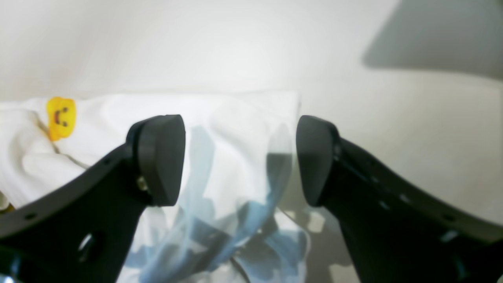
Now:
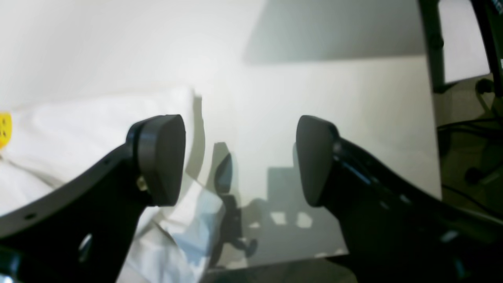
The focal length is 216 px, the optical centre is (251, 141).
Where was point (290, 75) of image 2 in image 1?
[419, 91]
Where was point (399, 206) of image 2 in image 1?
on the gripper
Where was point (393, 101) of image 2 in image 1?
out of view
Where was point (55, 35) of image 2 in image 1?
[131, 13]
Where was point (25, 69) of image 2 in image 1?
[94, 50]
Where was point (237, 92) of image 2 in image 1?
[344, 106]
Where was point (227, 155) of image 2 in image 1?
hidden
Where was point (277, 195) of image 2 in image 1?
hidden
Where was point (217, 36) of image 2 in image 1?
[328, 31]
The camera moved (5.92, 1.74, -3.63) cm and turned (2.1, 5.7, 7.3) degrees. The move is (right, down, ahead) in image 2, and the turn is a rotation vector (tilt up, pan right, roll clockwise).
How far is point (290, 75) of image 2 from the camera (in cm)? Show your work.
Same point in image 1: (419, 91)
Lens distortion: small
Without the rotation = (419, 91) rotated by (-2.1, -5.7, -7.3) degrees = (379, 84)
Parallax in x = 379 - 290 = 89 px
Pixels from centre = 379 - 251 = 128 px
Depth = (focal length * move right - pixels from centre * move ahead) / parallax = (216 * 5.92 - 128 * (-3.63)) / 89 = (1278.72 - (-464.64)) / 89 = 1743.36 / 89 = 19.6 cm
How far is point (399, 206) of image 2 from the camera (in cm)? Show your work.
Same point in image 1: it moves with the camera, so can't triangulate
Estimated depth ≈ 5.4 cm
